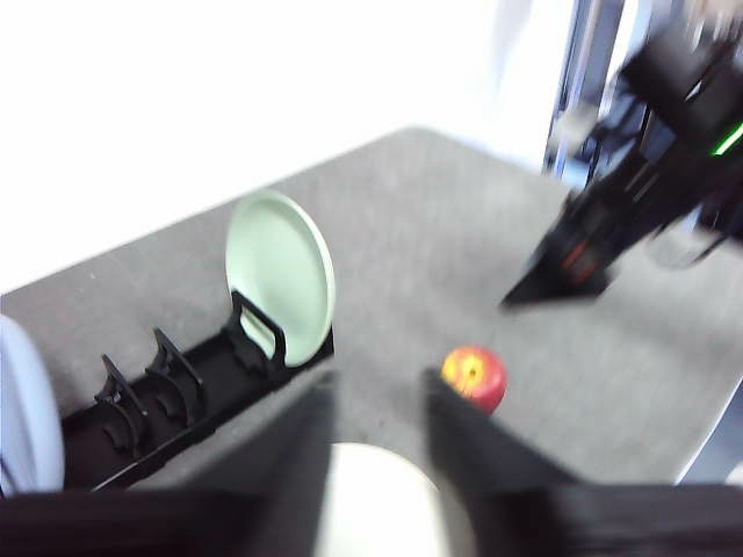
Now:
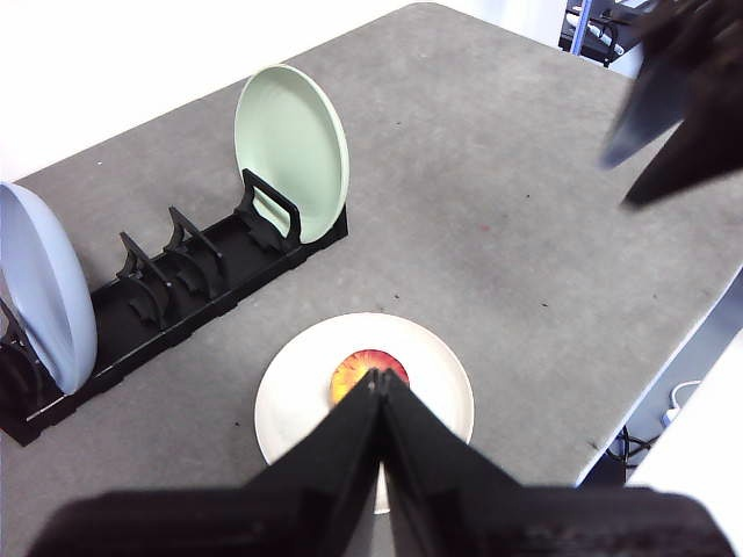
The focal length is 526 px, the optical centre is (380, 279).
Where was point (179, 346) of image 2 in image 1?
[151, 477]
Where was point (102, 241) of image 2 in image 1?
[85, 359]
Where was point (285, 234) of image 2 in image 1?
[269, 356]
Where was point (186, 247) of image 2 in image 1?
[168, 368]
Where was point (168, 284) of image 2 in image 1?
[144, 413]
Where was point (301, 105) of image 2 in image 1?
[291, 232]
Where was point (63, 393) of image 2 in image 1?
hidden
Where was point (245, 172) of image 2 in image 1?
[234, 293]
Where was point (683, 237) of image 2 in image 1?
[671, 364]
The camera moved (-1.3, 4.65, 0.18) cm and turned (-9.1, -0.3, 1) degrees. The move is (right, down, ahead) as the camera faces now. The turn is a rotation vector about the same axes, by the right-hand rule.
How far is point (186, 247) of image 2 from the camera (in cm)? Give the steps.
Same point in image 1: (168, 368)
Lens distortion: small
Corrected for the turn = (168, 368) rotated by (9.1, 0.3, -1) degrees = (175, 287)
Parallax in y = 287 - 247 = 40 px
Pixels from centre = 287 - 279 = 8 px
Depth = (focal length * move down - pixels from centre * move ahead) / parallax = (526 * 4.65 - 8 * 0.18) / 40 = (2445.9 - 1.44) / 40 = 2444.46 / 40 = 61.1 cm
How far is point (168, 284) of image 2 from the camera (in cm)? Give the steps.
Same point in image 1: (144, 413)
Lens distortion: small
Corrected for the turn = (144, 413) rotated by (9.1, 0.3, -1) degrees = (155, 331)
Parallax in y = 331 - 284 = 47 px
Pixels from centre = 331 - 279 = 52 px
Depth = (focal length * move down - pixels from centre * move ahead) / parallax = (526 * 4.65 - 52 * 0.18) / 47 = (2445.9 - 9.36) / 47 = 2436.54 / 47 = 51.8 cm
